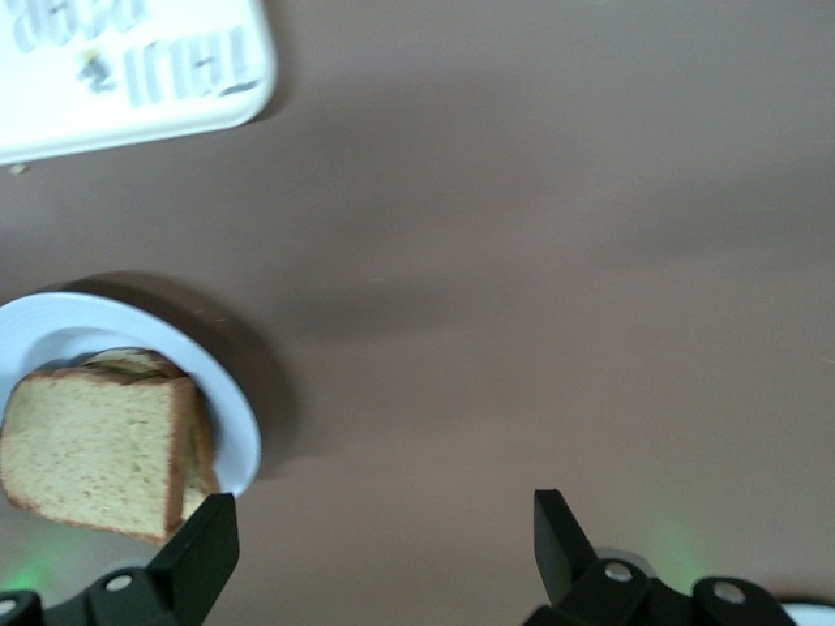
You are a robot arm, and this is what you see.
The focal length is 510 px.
Question: Alignment to the plate at pixel (x=47, y=329), two components please: lateral and vertical.
A) right: 24.9 centimeters, up: 2.8 centimeters
B) left: 24.9 centimeters, down: 2.8 centimeters
C) right: 24.9 centimeters, down: 2.8 centimeters
D) left: 24.9 centimeters, up: 2.8 centimeters
Answer: D) left: 24.9 centimeters, up: 2.8 centimeters

Question: How much further along its pointing direction must the tool tip go to reach the level of the plate at pixel (x=47, y=329)?
A) 19.4 centimeters
B) 12.2 centimeters
Answer: A) 19.4 centimeters

